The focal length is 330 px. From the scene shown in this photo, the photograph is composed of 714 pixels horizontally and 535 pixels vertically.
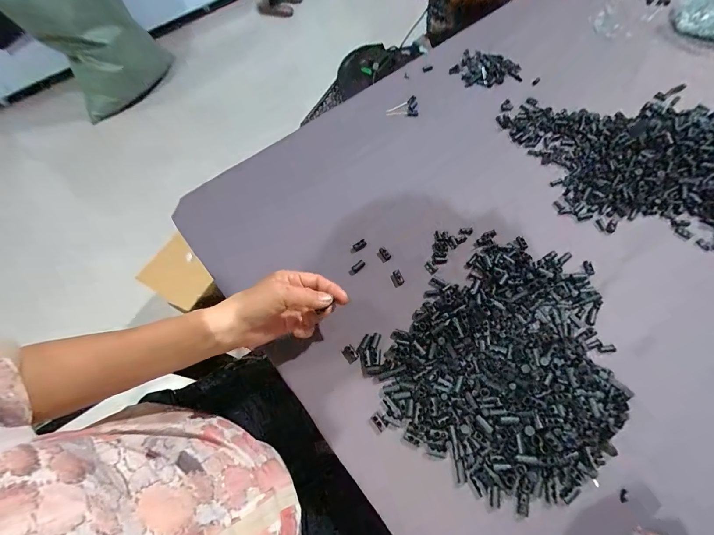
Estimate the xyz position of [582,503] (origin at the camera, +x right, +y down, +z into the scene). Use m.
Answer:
(0.213, 0.223, 0.307)

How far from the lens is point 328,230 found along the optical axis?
64.0 cm

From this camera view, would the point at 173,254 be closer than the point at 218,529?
No

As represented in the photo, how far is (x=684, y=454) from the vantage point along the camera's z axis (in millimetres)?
317

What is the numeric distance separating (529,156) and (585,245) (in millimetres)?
171

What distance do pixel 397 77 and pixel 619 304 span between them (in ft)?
1.718

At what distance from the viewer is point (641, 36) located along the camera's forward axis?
0.641 meters

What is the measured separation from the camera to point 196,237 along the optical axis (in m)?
0.580

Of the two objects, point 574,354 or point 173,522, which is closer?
point 173,522

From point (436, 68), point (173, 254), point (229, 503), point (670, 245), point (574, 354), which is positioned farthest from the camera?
point (173, 254)

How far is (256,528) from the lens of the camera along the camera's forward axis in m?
0.307

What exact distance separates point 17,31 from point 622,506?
2.290 metres

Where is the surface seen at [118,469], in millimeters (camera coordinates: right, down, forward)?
(-192, 162, 262)

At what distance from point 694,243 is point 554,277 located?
20.1cm

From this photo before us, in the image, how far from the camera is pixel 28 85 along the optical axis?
1605 mm

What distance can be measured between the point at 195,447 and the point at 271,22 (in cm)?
239.8

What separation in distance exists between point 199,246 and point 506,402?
1.787 ft

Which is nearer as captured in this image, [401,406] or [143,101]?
[401,406]

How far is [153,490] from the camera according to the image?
0.888 ft

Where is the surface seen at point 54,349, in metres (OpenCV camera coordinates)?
(-0.286, 0.078, 0.308)

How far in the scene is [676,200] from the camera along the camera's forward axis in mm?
443

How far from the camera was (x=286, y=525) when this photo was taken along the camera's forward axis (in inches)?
13.62

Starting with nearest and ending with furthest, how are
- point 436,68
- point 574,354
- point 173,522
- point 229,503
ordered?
point 173,522, point 229,503, point 574,354, point 436,68
